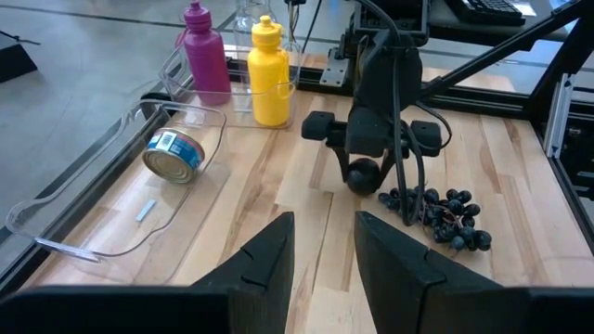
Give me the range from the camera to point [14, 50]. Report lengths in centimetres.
About 234.0 cm.
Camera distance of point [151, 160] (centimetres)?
Close to 45.5 cm.
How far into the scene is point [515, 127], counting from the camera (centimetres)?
Depth: 59.8 cm.
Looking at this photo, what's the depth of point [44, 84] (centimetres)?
Estimated at 232.8 cm.
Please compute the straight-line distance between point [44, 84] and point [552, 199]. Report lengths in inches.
Roughly 122.8 in in a straight line.
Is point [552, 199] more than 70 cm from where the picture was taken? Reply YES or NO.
NO.
